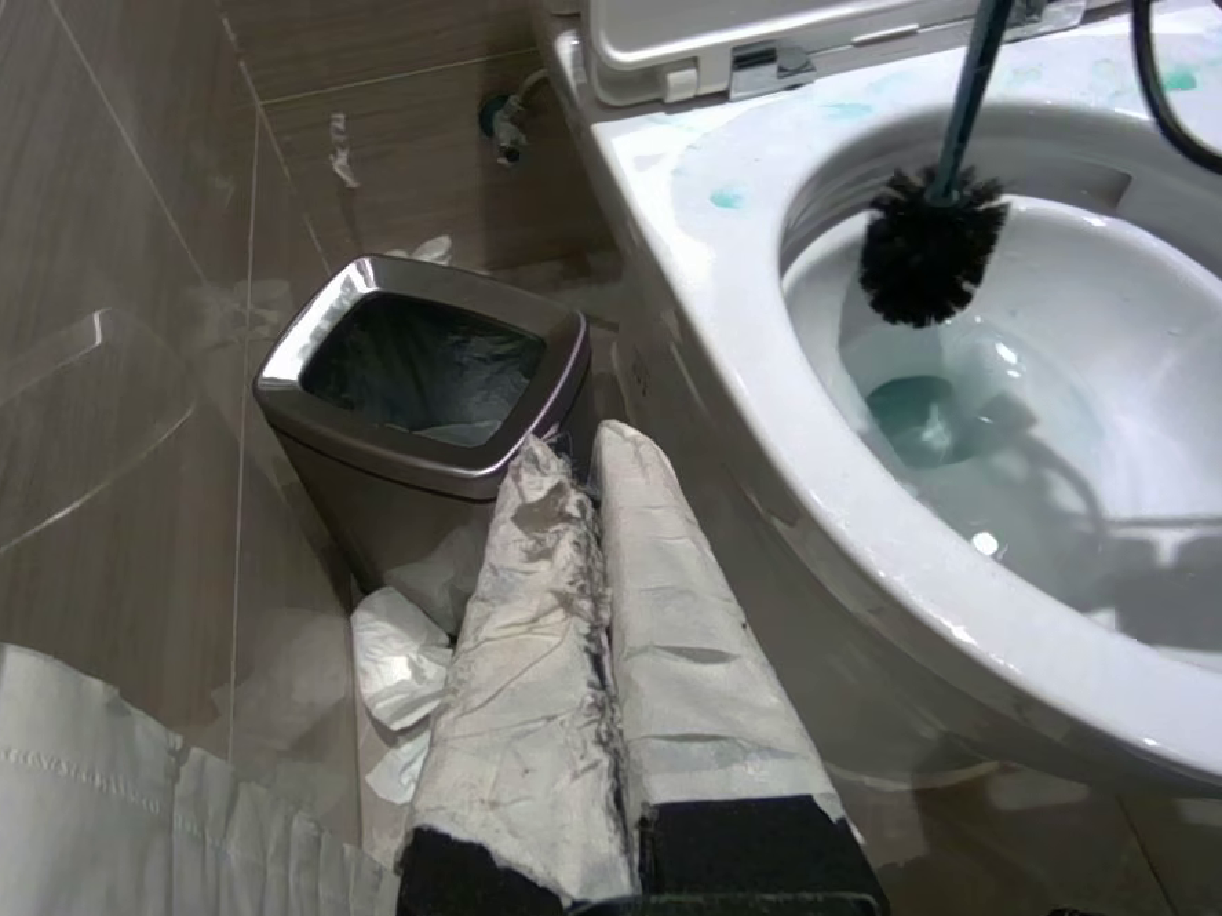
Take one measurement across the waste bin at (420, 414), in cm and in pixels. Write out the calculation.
Real span ≈ 23.7 cm
Endpoints: (331, 531), (516, 289)
Span in the image = √((516 − 331)² + (531 − 289)²) = 305 px
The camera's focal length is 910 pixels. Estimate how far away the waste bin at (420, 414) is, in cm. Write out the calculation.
Depth = focal length × real span ÷ span in the image = 910 × 23.7 ÷ 305 = 70.7 cm
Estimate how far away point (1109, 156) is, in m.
0.532
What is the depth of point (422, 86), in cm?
93.7
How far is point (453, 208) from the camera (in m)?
1.063
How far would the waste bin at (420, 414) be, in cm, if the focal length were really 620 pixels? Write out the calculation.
Depth = focal length × real span ÷ span in the image = 620 × 23.7 ÷ 305 = 48.2 cm
